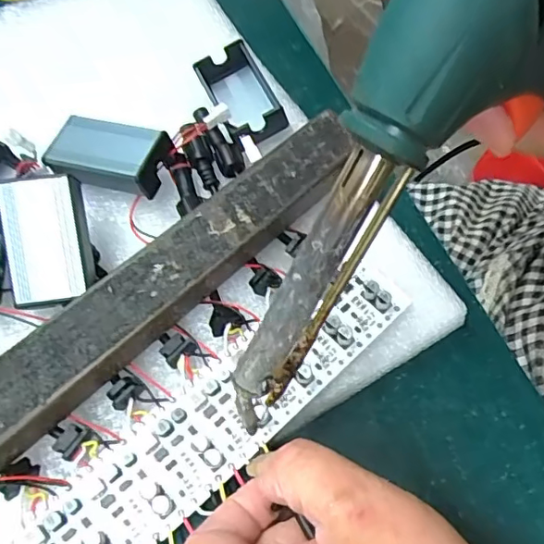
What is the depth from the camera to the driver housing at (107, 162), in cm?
24.2
